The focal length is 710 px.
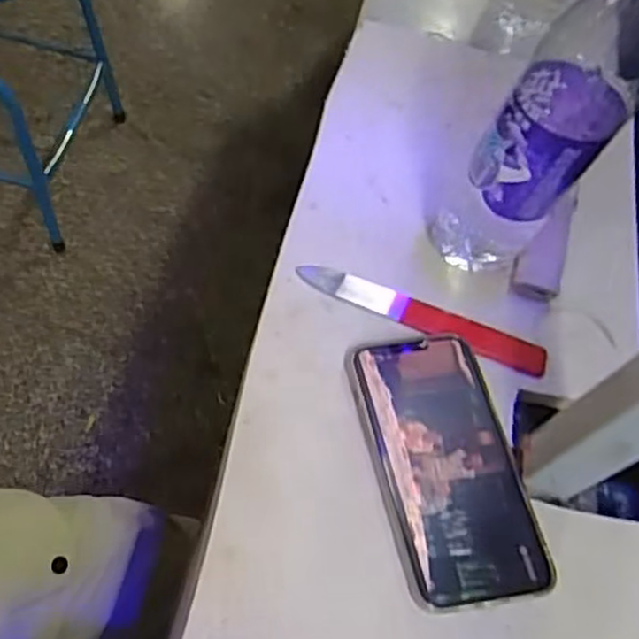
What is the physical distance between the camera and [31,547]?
493mm

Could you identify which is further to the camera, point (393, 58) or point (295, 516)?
point (393, 58)

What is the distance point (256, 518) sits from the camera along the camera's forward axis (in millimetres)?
398

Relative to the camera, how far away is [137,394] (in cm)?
119.2

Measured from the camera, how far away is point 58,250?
130.0cm

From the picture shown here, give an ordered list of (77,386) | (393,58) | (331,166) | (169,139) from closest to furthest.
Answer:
(331,166) < (393,58) < (77,386) < (169,139)

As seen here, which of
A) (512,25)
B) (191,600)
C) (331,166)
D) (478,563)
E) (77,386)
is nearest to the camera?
(191,600)

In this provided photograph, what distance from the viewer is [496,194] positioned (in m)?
0.46

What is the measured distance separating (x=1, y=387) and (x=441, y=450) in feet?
3.08

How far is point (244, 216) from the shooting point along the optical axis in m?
1.42

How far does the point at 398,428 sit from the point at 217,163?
3.748ft

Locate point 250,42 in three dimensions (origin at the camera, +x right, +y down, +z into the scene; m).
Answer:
(-0.175, -0.665, 1.732)

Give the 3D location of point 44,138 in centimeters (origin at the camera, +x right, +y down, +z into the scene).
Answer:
(-58.6, -38.7, 144.3)

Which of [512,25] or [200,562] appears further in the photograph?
[512,25]

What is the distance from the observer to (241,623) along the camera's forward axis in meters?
0.37

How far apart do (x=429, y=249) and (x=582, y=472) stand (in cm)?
18.7

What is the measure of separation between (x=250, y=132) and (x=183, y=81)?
0.818ft

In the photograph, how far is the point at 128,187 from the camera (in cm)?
142.5

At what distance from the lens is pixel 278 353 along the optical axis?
453 millimetres

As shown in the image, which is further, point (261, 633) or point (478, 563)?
point (478, 563)

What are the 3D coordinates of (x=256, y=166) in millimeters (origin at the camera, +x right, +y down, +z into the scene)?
(-138, -314, 1474)

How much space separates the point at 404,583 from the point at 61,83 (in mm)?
1452

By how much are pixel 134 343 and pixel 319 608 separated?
92.6cm
